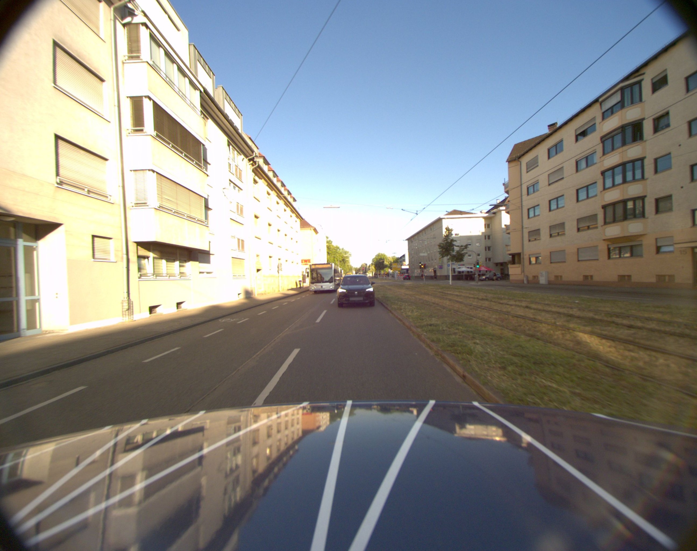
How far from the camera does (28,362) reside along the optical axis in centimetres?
507

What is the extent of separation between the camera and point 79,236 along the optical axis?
751 centimetres

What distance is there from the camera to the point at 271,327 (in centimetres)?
833

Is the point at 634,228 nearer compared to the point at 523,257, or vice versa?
the point at 634,228

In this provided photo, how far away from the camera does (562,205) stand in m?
24.9

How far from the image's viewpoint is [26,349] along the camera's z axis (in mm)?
5986

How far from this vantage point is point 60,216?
23.1 feet

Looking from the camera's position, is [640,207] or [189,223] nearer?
[189,223]

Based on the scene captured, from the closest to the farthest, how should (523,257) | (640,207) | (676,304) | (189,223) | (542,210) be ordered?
(189,223) < (676,304) < (640,207) < (542,210) < (523,257)

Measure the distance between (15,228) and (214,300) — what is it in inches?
333

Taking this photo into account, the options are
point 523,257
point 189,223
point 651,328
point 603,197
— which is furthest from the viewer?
point 523,257

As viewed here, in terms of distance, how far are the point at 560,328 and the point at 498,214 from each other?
58.1 m

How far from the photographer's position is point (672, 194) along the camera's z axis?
16.0 m

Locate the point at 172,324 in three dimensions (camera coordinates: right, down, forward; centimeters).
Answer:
(-659, 171, 911)

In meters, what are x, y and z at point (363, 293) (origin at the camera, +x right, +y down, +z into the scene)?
(0.69, 0.79, 12.58)

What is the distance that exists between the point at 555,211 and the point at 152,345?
34159 millimetres

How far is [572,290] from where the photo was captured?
21.6 meters

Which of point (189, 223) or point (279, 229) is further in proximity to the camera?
point (279, 229)

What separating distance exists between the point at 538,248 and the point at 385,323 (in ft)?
93.0

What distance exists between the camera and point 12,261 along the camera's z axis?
7154 millimetres

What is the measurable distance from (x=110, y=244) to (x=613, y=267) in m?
31.7

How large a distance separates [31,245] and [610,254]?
33.5m

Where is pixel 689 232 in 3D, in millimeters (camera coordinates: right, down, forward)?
(21136, -2825, 15246)
